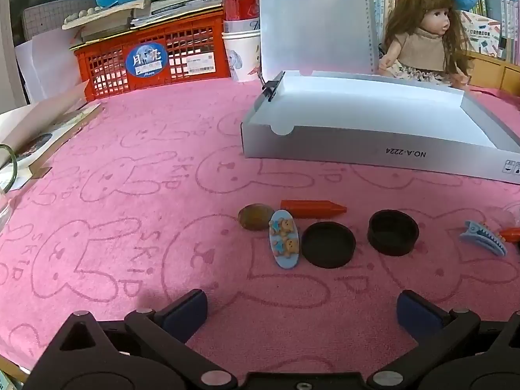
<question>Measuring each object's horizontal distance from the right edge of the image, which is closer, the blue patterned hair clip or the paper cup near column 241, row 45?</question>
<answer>the blue patterned hair clip</answer>
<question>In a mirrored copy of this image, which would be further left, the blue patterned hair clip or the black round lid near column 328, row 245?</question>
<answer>the blue patterned hair clip</answer>
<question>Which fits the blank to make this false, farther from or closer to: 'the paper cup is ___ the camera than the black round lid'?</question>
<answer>closer to</answer>
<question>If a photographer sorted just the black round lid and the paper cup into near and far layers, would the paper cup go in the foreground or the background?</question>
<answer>the background</answer>
